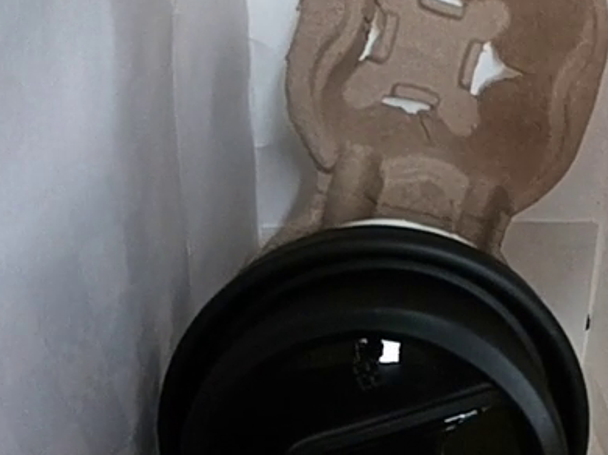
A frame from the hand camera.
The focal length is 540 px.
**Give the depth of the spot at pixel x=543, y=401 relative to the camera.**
roughly 3.0 inches

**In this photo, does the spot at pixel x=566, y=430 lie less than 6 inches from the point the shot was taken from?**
yes

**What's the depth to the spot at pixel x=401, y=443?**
roughly 3.3 inches

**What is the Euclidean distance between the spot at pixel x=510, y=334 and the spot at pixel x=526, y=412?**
roughly 0.6 inches

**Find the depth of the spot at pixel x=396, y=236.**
roughly 3.7 inches

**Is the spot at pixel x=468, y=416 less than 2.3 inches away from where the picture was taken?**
no

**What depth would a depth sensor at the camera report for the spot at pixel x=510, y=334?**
roughly 3.4 inches

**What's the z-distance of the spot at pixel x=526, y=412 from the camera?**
roughly 3.0 inches

